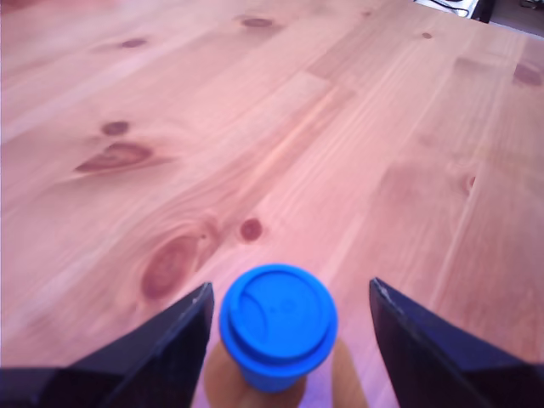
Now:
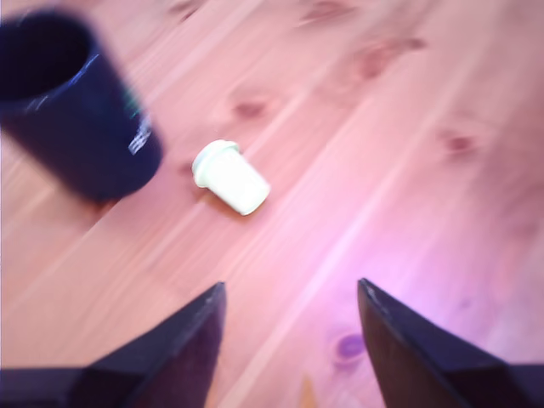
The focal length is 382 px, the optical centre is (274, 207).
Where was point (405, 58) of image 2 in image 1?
[220, 259]
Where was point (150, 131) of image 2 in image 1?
out of view
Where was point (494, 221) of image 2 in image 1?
out of view
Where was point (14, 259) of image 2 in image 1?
out of view
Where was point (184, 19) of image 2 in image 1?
out of view
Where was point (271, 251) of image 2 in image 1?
out of view
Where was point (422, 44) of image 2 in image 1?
[253, 234]
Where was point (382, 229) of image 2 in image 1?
out of view
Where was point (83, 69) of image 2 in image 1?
out of view
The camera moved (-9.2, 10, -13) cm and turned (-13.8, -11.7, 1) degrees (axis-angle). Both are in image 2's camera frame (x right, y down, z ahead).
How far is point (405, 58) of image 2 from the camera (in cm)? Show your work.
Same point in image 1: (220, 259)
Lens distortion: small
With the camera's turn undone = (220, 259) rotated by (13.8, 11.7, -1) degrees = (299, 166)
Parallax in y = 166 - 58 = 108 px
Pixels from centre = 166 - 207 = -41 px
Depth = (focal length × move down - pixels from centre × move ahead) / parallax = (382 × 10 - (-41) × (-13)) / 108 = (3820 - 533) / 108 = 3287 / 108 = 30.4 cm
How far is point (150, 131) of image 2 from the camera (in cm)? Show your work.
Same point in image 1: out of view, so can't triangulate
Depth by eye ≈ 26.0 cm
